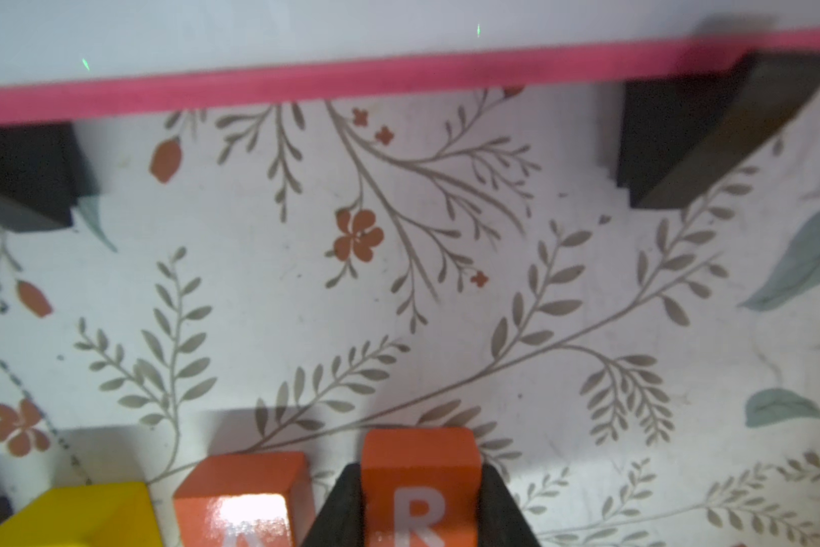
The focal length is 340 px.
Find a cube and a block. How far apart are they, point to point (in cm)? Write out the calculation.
Cube: at (79, 546), depth ≈ 8.1 cm
Block: at (419, 465), depth ≈ 8.2 cm
Difference in the image plane ≈ 8.3 cm
Depth difference = 8.2 − 8.1 = 0.1 cm
Total distance = √(difference in the image plane² + depth difference²) = √(8.3² + 0.1²) = 8.3 cm
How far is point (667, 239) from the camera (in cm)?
8.7
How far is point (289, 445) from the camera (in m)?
0.098
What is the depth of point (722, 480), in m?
0.102
